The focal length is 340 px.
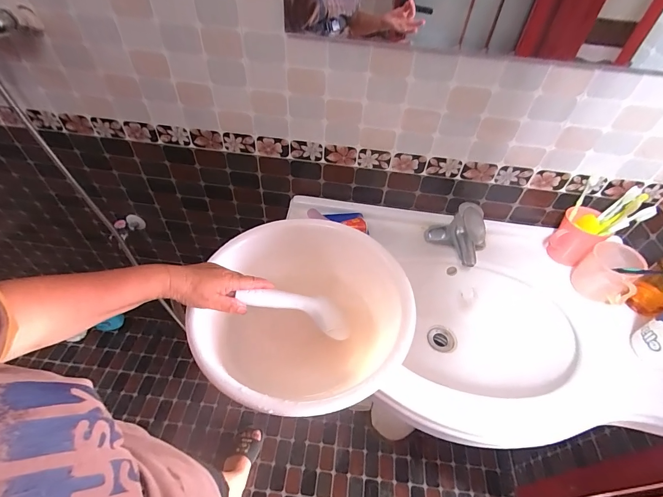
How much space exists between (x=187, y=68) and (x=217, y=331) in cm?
50.0

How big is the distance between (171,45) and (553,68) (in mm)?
670

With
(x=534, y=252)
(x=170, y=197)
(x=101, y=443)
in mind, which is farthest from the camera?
(x=170, y=197)

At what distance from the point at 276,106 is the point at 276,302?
1.278 ft

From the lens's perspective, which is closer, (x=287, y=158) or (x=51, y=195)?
(x=287, y=158)

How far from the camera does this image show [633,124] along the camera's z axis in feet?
1.974

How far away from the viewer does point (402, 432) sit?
1.182m

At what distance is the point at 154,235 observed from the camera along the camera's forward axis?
1017mm

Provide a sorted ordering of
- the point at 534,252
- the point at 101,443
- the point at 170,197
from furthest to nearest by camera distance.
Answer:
the point at 170,197 > the point at 534,252 > the point at 101,443

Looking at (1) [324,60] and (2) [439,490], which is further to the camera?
(2) [439,490]

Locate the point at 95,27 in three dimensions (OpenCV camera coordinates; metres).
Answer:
(-0.439, -0.412, 0.624)

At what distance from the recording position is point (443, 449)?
1159mm

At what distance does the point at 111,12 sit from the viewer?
1.982 ft

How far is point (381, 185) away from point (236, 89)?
0.363m

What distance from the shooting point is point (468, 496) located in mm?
1071

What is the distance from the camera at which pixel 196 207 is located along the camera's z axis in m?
0.916

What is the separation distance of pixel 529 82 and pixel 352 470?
3.866 feet

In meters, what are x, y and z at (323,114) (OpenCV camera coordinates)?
(-0.015, -0.266, 0.665)

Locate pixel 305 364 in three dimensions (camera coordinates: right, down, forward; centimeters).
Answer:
(-4.2, 19.3, 55.8)

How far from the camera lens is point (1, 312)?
1.081ft

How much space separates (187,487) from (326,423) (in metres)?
1.014

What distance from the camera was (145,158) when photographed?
32.16 inches

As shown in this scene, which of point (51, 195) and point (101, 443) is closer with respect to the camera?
point (101, 443)
